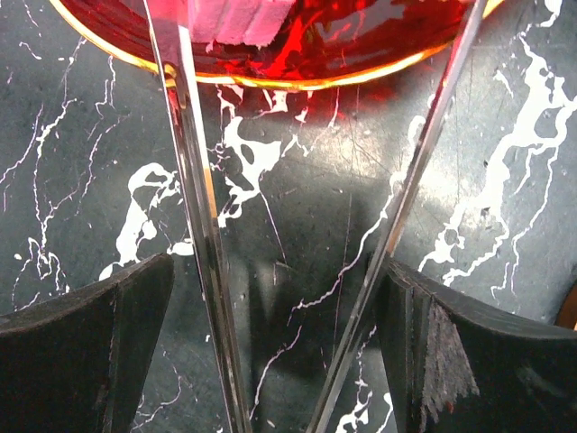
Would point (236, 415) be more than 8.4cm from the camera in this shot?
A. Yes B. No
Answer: A
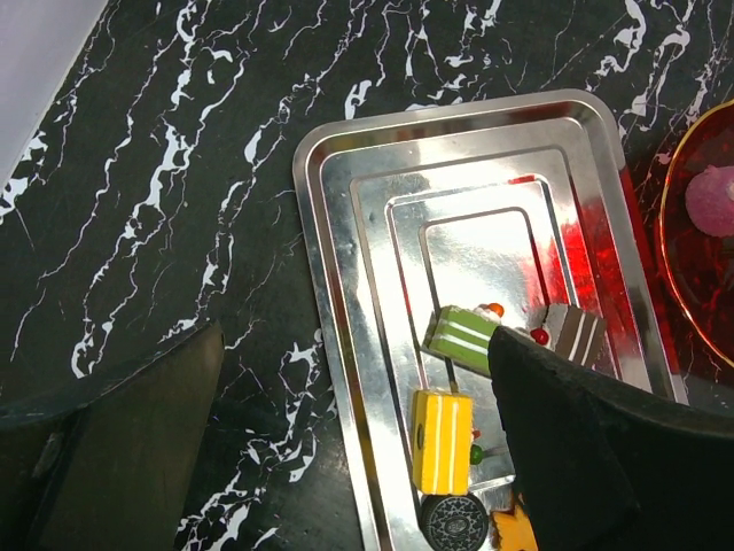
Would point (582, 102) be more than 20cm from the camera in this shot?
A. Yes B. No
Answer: A
